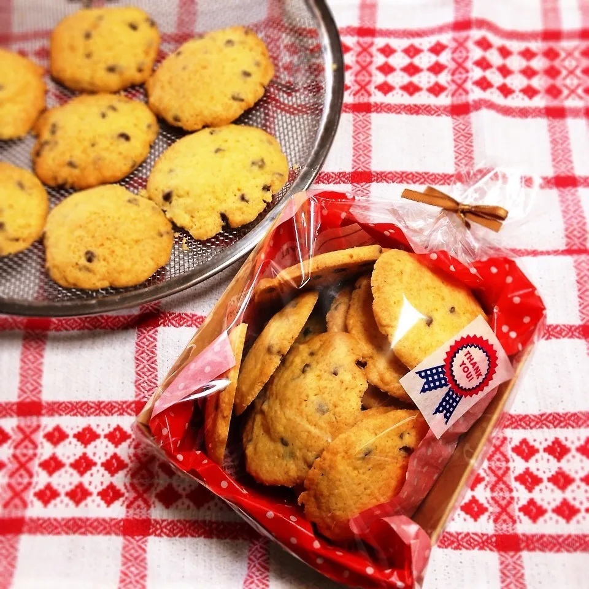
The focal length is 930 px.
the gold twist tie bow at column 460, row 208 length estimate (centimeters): 4.8
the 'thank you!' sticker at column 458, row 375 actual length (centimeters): 4.2
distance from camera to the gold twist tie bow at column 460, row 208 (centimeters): 43.1
